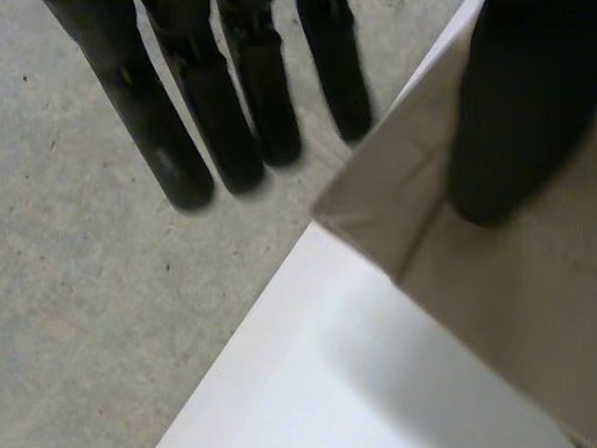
**Question:** Checking: how far is point (43,83) from my camera right now in inches? Answer in JSON.
**Answer:** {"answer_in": 17.7}

**Question:** Checking: how far is point (49,410) from my camera right now in inches? Answer in JSON.
**Answer:** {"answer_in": 17.9}

**Question:** Checking: how far is point (76,197) from my camera right now in inches? Answer in JSON.
**Answer:** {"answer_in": 18.1}

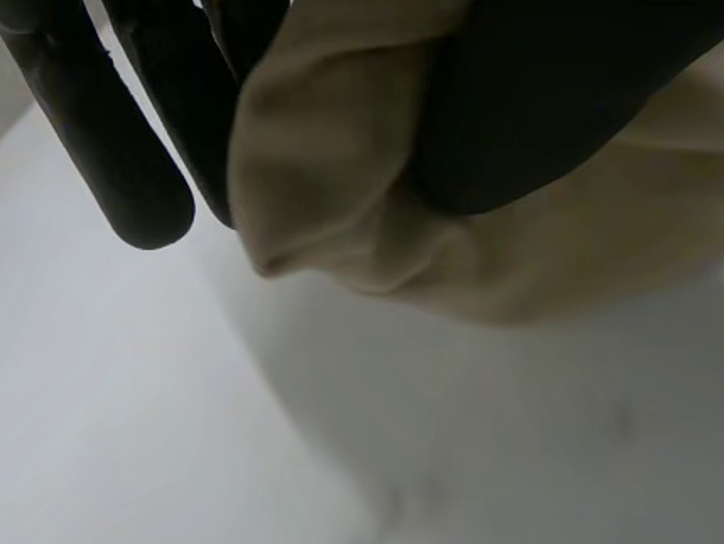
**Question:** Checking: how far is point (338,519) from my camera right now in inches? Answer in JSON.
**Answer:** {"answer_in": 5.9}

**Question:** Checking: how far is point (480,456) from my camera right now in inches? Answer in JSON.
**Answer:** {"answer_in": 5.4}

**Question:** Checking: how far is point (338,367) from my camera right now in inches? Answer in JSON.
**Answer:** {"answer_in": 6.8}

